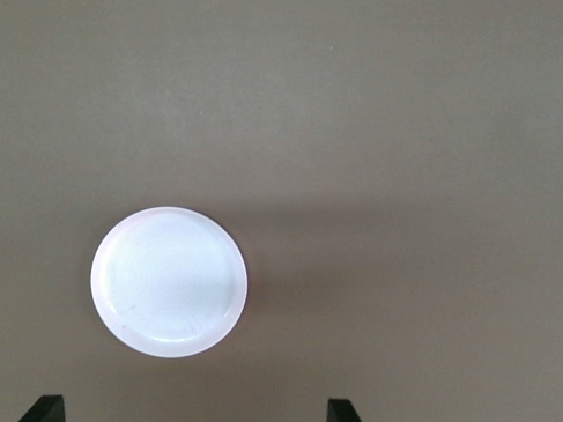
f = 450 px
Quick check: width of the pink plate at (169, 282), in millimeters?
Around 187 mm, I'd say.
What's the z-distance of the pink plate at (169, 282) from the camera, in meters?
Somewhere near 0.545 m.
